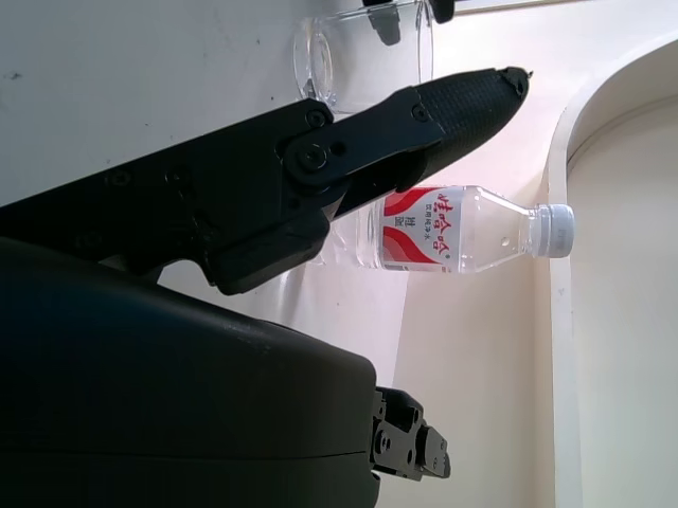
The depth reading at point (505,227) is 26.7 cm.
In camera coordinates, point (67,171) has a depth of 13.5 cm.
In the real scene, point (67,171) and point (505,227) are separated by 23.5 cm, point to point.
